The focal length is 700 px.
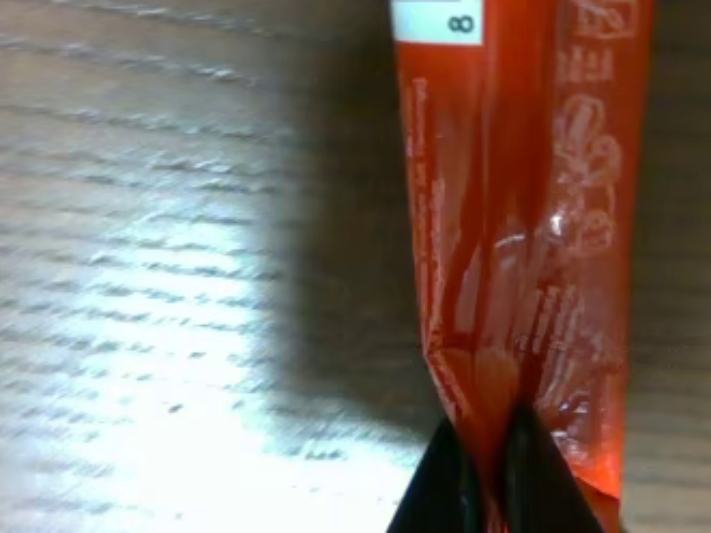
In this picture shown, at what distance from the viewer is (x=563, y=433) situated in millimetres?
89

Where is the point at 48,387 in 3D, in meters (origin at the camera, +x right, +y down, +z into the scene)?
(-0.040, 0.016, 0.102)

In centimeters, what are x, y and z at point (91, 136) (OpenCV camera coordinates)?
(-3.1, -1.6, 9.0)

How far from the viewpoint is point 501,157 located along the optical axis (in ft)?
0.252

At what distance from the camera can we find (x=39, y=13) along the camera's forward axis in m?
0.085

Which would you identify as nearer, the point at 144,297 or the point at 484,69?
the point at 484,69

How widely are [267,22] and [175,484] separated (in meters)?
0.065

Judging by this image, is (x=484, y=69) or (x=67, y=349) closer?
(x=484, y=69)

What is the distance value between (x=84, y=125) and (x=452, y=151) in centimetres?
4.5

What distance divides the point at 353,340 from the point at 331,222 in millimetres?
17

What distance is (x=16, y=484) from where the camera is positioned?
107 mm

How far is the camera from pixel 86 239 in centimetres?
9.4

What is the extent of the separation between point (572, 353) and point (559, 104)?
0.103ft

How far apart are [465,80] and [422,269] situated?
0.075ft

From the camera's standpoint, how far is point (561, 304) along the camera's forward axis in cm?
8.4

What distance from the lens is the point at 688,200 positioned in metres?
0.085

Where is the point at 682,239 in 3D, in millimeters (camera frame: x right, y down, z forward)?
(43, -3, 86)

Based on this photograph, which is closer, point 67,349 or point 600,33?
point 600,33

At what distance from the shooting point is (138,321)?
97 millimetres

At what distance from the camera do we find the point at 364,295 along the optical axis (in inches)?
3.67

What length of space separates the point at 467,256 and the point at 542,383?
2.0 cm
